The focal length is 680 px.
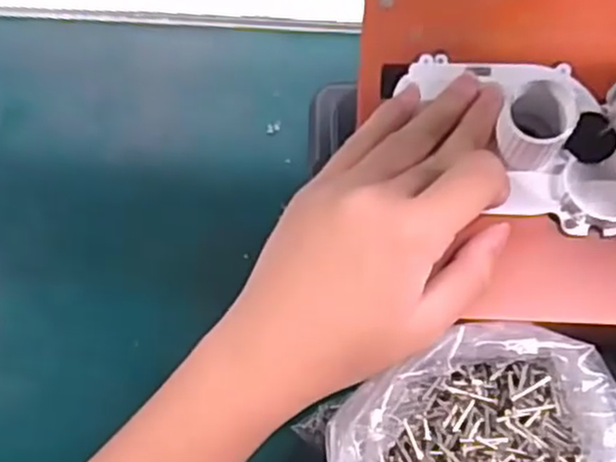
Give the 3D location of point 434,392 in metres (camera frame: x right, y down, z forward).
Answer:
(0.050, 0.065, 0.267)

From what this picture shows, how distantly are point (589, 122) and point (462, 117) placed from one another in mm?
51

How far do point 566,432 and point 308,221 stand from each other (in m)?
0.131

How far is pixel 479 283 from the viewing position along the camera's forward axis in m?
0.261

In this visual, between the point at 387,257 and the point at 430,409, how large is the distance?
0.069 metres

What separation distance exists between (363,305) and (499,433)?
0.266 ft

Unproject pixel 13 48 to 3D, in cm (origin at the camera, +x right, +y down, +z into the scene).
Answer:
(-16.7, -9.9, 40.3)

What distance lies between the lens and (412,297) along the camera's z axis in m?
0.247

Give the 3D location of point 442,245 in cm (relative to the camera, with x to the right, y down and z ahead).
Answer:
(4.7, 0.7, 24.8)

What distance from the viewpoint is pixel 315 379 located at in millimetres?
251

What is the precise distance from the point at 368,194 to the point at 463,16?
126 millimetres

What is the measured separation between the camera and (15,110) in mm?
392

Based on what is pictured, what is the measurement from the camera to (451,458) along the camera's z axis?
26.0cm

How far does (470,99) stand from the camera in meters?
0.295

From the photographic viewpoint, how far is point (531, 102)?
0.283 meters

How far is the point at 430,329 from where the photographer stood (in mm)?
254

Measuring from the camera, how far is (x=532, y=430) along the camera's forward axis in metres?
0.266
